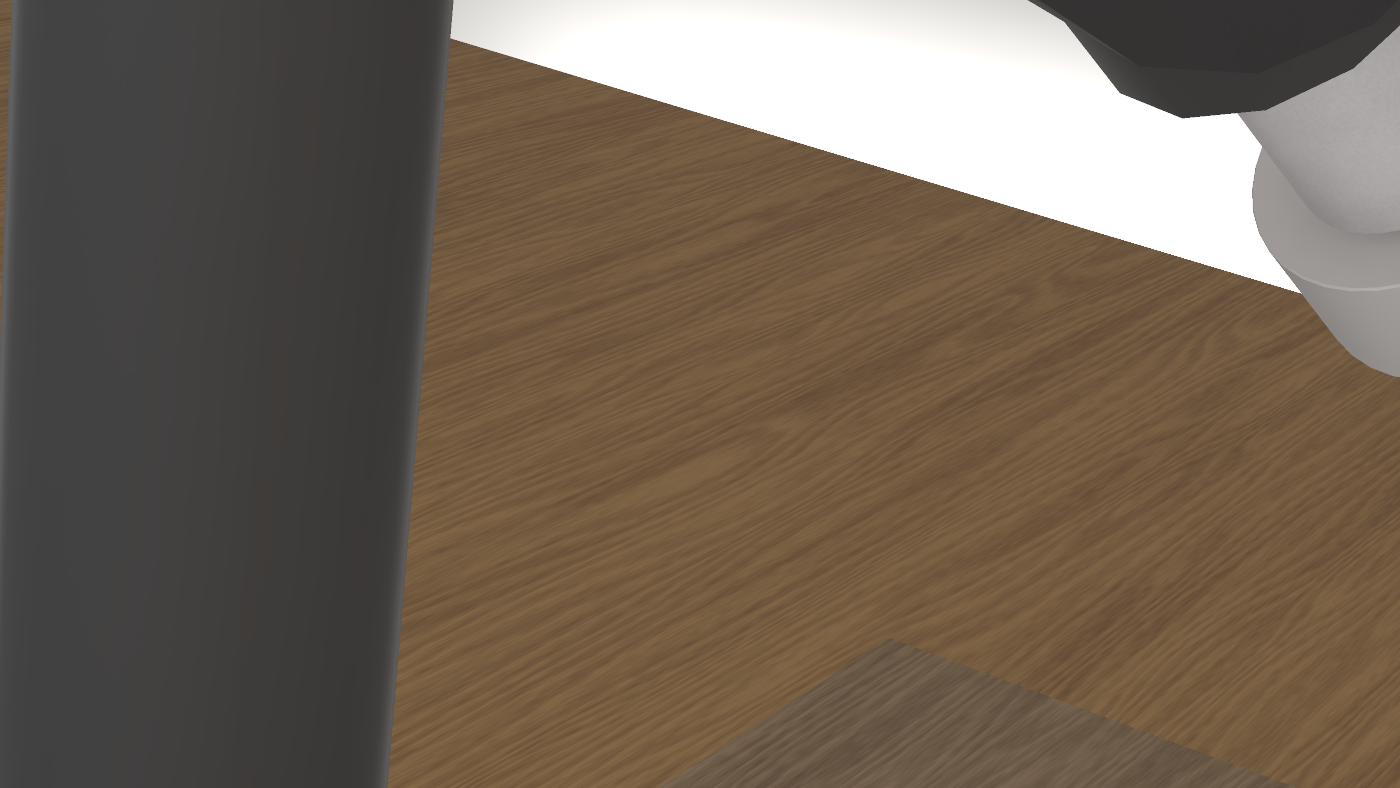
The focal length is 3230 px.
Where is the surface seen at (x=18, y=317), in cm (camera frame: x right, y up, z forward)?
(-12.6, 1.4, 59.5)

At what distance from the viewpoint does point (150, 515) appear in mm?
590

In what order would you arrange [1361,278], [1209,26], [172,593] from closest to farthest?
[1209,26] < [172,593] < [1361,278]

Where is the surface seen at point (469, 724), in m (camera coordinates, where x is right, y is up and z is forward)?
(-0.220, -0.315, 3.078)

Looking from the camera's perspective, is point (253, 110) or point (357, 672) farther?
point (357, 672)

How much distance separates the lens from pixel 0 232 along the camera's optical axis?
4.234 metres

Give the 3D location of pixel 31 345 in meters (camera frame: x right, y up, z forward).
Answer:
(-0.123, 0.009, 0.594)

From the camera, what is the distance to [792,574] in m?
3.564

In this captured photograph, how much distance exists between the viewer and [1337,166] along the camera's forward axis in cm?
64.0

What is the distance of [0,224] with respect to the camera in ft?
13.994

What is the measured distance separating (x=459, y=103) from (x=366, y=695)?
4.640 m

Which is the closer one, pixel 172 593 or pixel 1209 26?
pixel 1209 26

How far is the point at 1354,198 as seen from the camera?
64.7cm

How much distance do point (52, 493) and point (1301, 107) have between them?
250mm

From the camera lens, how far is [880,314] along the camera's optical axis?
451.9cm

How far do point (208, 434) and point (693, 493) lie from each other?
3166 mm

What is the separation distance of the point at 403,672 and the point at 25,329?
2590 mm

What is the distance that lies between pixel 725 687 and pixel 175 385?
8.828ft

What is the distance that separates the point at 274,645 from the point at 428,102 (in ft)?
0.347

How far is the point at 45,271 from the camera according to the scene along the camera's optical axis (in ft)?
1.922

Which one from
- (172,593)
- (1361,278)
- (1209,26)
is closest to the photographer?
(1209,26)

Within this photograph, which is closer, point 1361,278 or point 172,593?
point 172,593

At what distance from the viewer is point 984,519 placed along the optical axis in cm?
382.2
